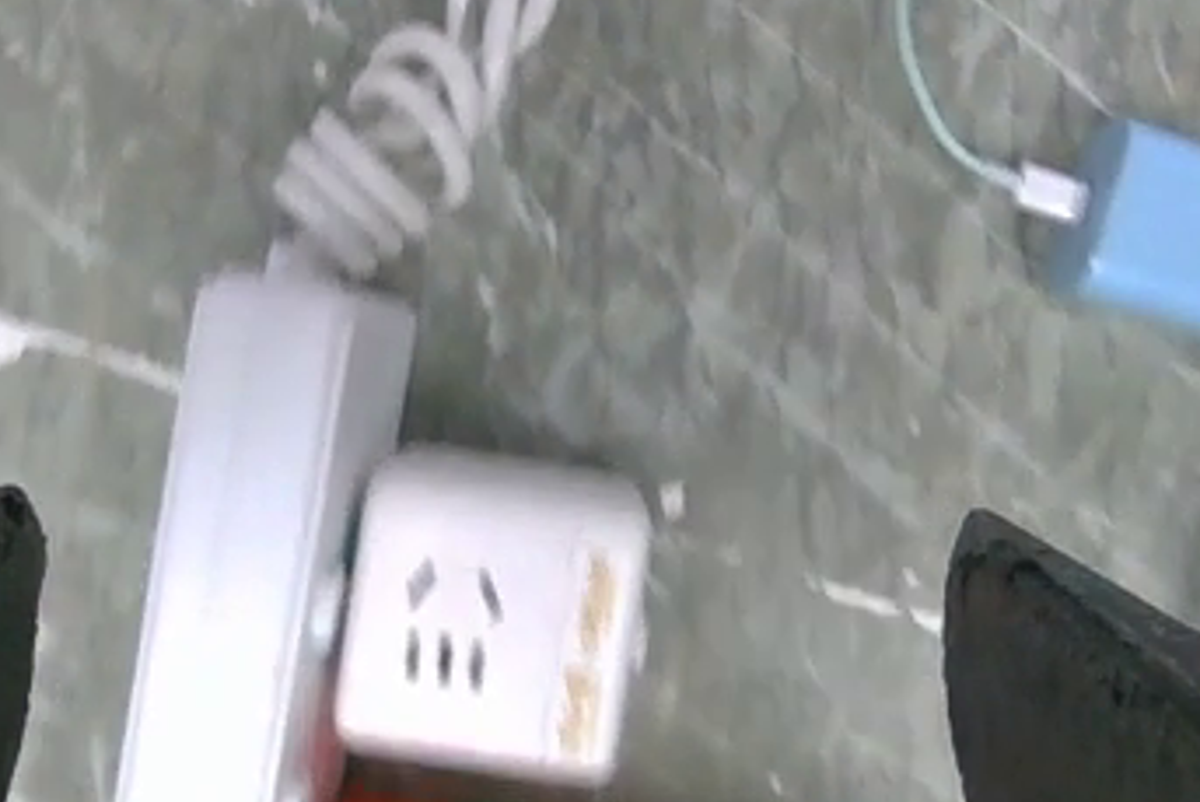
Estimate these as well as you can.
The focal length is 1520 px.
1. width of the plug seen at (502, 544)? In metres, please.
About 0.058m
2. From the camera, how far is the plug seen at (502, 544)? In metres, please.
About 0.299m
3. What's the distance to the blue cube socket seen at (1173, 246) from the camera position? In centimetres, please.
About 34.0cm
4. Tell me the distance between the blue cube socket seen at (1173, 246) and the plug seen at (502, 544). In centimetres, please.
About 16.7cm
